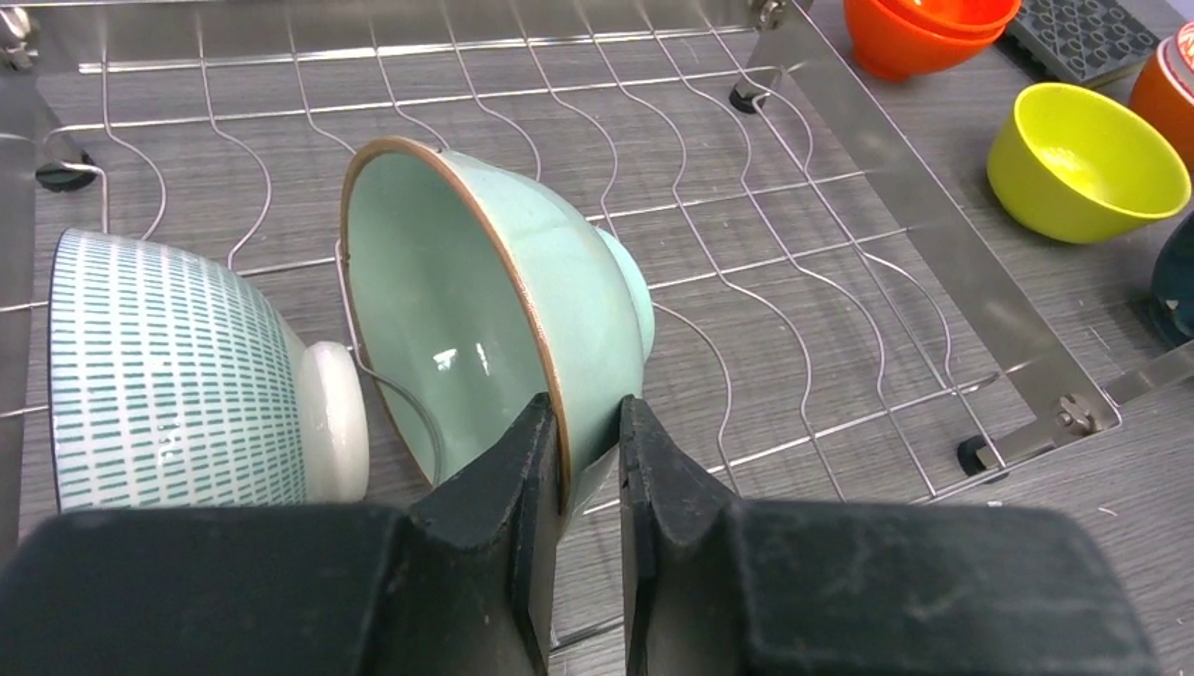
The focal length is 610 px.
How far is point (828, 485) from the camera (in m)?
0.279
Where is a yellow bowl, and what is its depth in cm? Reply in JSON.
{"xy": [1063, 144], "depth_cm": 41.2}
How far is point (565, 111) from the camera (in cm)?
36.7
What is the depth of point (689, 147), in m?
0.373
